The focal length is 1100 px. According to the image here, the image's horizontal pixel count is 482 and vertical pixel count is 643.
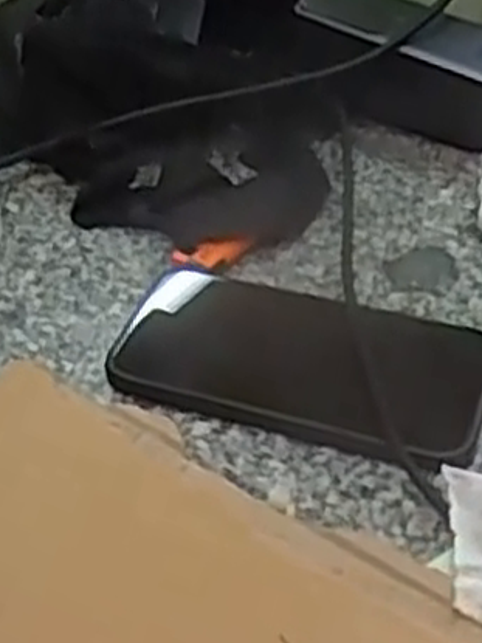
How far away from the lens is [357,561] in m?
0.421

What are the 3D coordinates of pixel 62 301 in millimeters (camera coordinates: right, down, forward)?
(-90, -10, 550)

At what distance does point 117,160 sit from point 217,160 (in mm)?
63

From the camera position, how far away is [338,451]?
1.525ft

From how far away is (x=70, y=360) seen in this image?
51.8 cm

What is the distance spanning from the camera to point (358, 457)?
46.2 cm

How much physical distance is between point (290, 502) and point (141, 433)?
73 mm

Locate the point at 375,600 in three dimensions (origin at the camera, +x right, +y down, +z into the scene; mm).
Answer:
(48, 99, 406)

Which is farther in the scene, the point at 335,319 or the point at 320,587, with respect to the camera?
the point at 335,319

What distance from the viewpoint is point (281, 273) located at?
55.7 cm

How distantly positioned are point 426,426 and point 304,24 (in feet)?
0.924

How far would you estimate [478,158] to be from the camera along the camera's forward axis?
2.016 ft

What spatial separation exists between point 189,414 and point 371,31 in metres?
0.264

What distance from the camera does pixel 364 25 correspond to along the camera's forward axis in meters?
0.624

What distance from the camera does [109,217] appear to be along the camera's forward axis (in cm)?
58.9

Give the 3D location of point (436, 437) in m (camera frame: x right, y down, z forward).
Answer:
(0.078, 0.046, 0.452)

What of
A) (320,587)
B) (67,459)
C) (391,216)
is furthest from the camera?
(391,216)

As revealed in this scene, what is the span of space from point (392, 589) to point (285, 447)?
0.271 feet

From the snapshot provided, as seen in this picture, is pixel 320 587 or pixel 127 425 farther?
pixel 127 425

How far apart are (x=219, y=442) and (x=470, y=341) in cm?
12.4

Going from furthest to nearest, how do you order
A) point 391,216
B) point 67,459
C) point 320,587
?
point 391,216
point 67,459
point 320,587

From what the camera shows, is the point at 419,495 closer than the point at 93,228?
Yes

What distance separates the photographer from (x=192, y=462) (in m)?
0.464
